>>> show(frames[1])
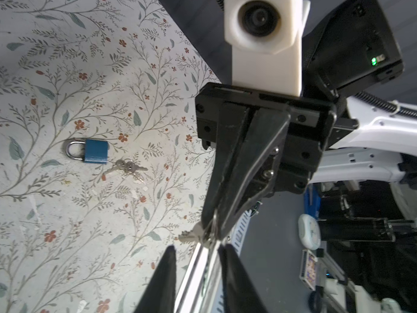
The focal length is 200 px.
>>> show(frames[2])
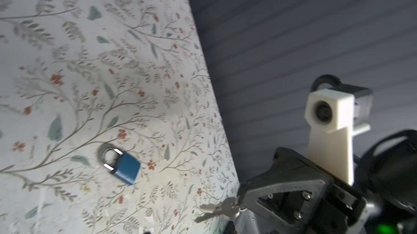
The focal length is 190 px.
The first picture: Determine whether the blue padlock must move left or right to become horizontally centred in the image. Right
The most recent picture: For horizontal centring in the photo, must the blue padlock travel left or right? Right
